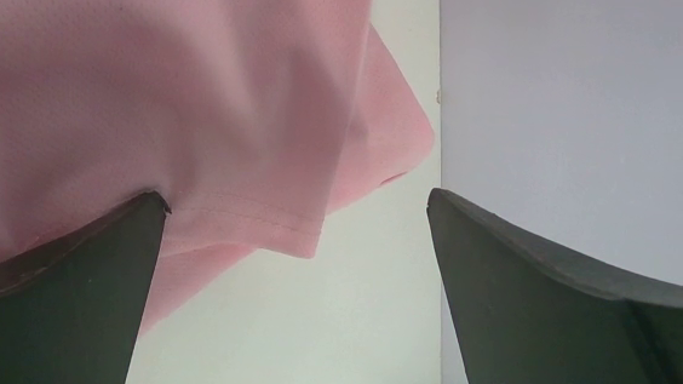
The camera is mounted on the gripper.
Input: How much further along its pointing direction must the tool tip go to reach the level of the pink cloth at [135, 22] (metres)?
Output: Close to 0.021 m.
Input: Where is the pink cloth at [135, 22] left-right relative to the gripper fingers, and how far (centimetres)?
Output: Roughly 4.0 cm left for the pink cloth at [135, 22].
